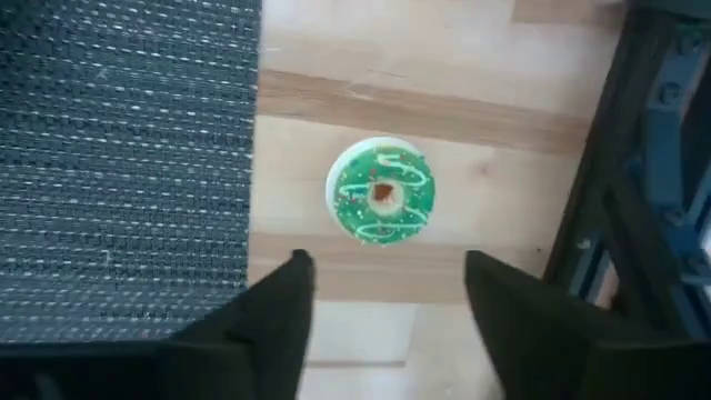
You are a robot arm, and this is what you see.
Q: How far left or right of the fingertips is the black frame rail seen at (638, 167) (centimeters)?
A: Probably 11.6 cm right.
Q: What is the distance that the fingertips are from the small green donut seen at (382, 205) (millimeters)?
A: Around 55 mm, I'd say.
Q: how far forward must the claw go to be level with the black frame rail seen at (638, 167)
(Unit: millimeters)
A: The black frame rail seen at (638, 167): 61 mm.
